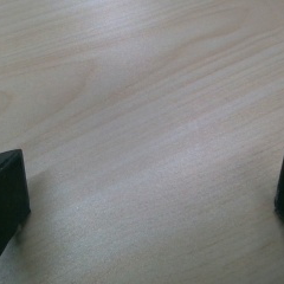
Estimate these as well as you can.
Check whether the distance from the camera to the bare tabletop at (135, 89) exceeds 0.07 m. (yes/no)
Yes
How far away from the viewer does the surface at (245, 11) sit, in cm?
17.9
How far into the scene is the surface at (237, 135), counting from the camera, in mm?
143
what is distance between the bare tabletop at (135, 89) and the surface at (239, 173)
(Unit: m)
0.079
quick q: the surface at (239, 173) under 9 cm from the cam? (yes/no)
No
